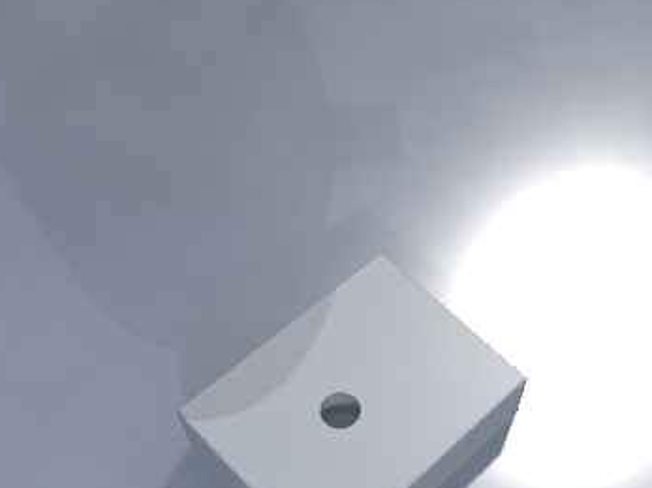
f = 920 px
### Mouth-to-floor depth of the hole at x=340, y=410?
Approx. 1.2 centimeters

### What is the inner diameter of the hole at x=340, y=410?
Approx. 1.0 centimeters

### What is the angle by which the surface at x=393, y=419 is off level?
Approx. 0°

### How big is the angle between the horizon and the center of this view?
Approx. 54°

